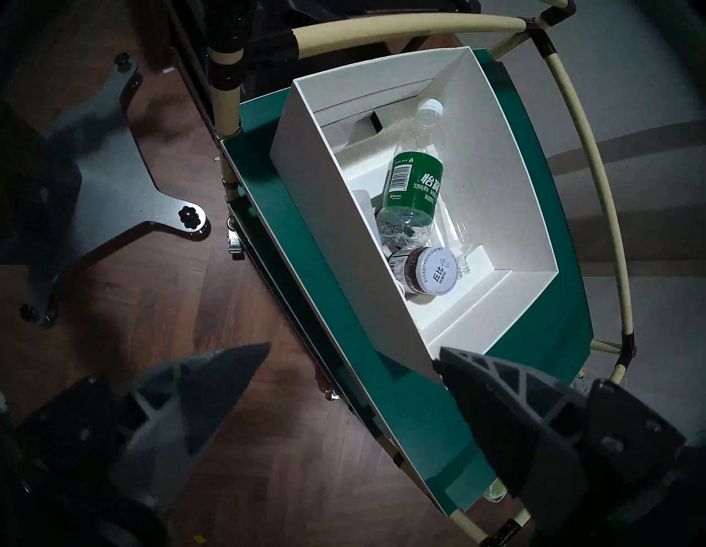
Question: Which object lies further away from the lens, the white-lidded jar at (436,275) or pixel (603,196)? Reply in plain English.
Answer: Looks like pixel (603,196).

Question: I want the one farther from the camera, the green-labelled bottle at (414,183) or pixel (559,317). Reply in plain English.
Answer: Looks like pixel (559,317).

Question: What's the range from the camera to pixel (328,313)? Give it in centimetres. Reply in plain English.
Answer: About 34.3 centimetres from the camera.

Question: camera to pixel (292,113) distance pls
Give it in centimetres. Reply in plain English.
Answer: 20.8 centimetres from the camera.

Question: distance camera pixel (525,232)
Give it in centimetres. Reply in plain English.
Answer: Estimated at 32.0 centimetres.

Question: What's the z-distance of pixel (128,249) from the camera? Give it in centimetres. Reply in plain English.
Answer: Looks like 87.0 centimetres.

